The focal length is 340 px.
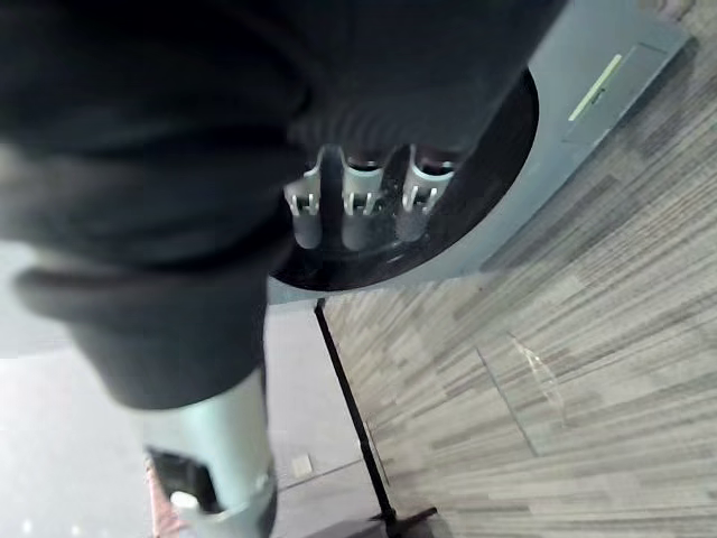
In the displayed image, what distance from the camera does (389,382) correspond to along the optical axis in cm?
159.0

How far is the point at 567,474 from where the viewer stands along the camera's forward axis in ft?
2.67

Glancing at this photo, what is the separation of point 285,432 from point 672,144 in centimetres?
161.5

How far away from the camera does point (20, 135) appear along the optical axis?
3.6 centimetres

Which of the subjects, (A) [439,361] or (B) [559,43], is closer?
(B) [559,43]

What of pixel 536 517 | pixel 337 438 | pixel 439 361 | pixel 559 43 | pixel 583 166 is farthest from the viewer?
pixel 337 438

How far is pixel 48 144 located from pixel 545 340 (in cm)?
92.6

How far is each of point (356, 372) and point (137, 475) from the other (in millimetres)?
1088

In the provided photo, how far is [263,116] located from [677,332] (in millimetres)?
779

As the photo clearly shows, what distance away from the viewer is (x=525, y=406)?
89.1cm

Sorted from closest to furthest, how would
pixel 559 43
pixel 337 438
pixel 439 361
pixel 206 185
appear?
pixel 206 185, pixel 559 43, pixel 439 361, pixel 337 438

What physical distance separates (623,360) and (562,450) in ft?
0.98

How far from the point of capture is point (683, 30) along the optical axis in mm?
475

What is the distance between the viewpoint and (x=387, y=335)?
1516 millimetres

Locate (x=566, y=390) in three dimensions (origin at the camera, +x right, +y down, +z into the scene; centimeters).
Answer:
(49.9, 25.0, 77.9)

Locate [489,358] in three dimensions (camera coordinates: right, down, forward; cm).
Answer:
(40.1, 21.9, 97.4)

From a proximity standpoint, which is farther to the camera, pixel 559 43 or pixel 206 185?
pixel 559 43

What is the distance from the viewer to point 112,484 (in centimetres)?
130.4

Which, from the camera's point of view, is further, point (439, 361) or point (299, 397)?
point (299, 397)

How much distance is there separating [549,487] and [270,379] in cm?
121.7

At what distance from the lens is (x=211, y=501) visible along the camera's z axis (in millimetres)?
70

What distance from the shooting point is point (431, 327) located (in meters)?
1.20

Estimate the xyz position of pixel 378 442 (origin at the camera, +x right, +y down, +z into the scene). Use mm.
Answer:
(156, 865, 1829)
